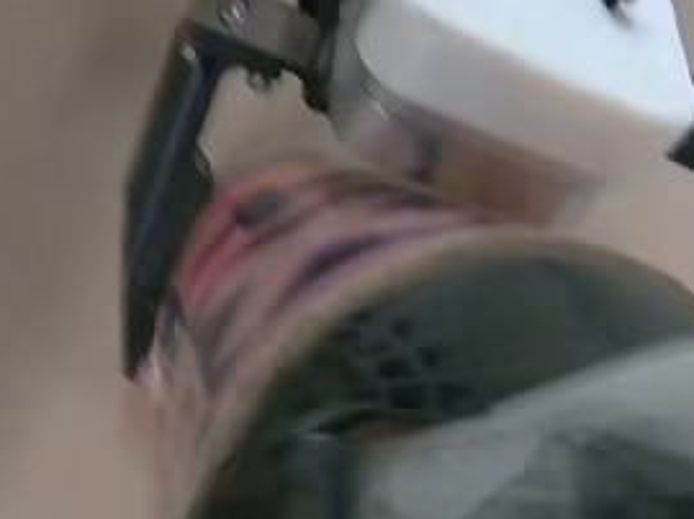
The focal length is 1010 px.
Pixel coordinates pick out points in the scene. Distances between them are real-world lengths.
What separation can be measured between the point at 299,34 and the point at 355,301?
78 millimetres

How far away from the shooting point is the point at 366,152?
15.0 cm

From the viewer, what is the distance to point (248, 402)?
11.0 centimetres

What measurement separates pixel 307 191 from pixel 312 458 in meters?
0.069

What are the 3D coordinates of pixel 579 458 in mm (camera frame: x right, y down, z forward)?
(21, 18, 90)

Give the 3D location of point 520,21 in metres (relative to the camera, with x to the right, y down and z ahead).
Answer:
(0.023, -0.031, 0.137)

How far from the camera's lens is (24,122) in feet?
0.766

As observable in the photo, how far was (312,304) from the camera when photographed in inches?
4.38

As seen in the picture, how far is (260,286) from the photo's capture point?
126 mm

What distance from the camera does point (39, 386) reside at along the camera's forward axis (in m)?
0.212

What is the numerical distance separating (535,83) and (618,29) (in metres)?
0.020

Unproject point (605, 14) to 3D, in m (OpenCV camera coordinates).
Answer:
(0.037, -0.034, 0.146)

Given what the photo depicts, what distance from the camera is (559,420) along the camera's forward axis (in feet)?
0.308

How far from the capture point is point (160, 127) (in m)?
0.172

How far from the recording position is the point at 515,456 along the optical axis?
0.304ft
